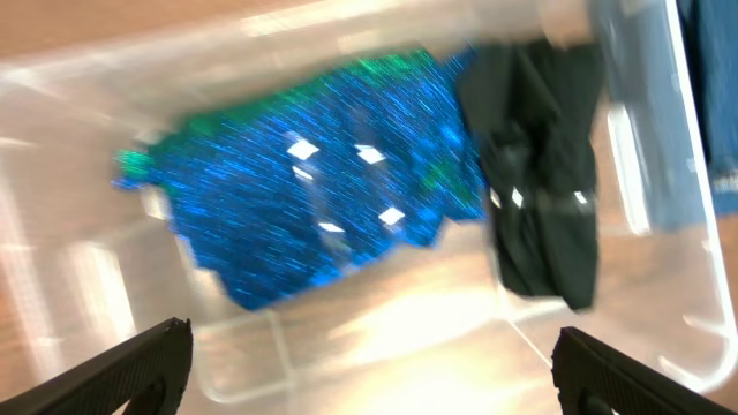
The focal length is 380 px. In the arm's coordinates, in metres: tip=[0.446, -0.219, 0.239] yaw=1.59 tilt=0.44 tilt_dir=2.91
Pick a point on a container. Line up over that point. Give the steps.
Container: at (408, 340)
Where the gripper would land: (340, 246)
Error right in the picture ≈ 0.065 m
Error up in the picture ≈ -0.096 m
Picture right, in the arm's axes = (cos(yaw), sin(yaw)) = (cos(1.59), sin(1.59)) = (-0.019, 1.000)
Picture up, in the arm's axes = (-sin(yaw), cos(yaw)) = (-1.000, -0.019)
Move = error right * picture right + error up * picture up = 0.065 * (-0.019, 1.000) + (-0.096) * (-1.000, -0.019) = (0.095, 0.067) m
Goal = tip + move = (0.446, -0.219) + (0.095, 0.067) = (0.541, -0.152) m
Distance to move = sqrt(0.095^2 + 0.067^2) = 0.116 m
Lined up to begin with (within 0.02 m)? 0.116 >= 0.02, so no
